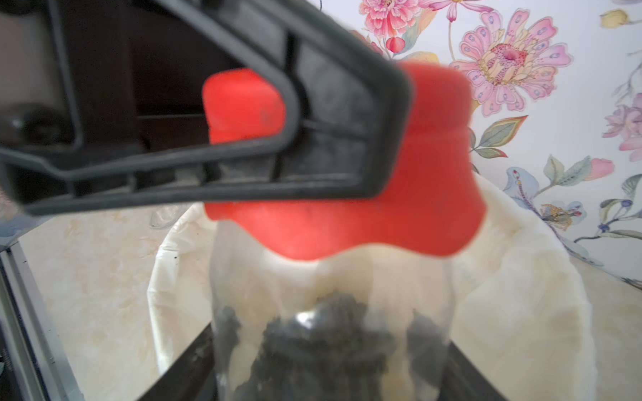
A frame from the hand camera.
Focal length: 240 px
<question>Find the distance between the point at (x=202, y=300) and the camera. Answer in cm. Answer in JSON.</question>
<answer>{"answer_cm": 18.5}</answer>
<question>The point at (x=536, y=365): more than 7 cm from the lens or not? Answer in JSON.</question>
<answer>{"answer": true}</answer>
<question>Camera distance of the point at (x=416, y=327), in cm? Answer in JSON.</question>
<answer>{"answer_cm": 7.9}</answer>
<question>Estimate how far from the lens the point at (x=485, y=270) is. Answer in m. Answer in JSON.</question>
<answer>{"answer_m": 0.219}</answer>
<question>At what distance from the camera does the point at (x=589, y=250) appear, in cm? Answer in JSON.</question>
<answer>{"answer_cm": 46.7}</answer>
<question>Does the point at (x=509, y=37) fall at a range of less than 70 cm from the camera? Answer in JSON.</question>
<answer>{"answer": true}</answer>
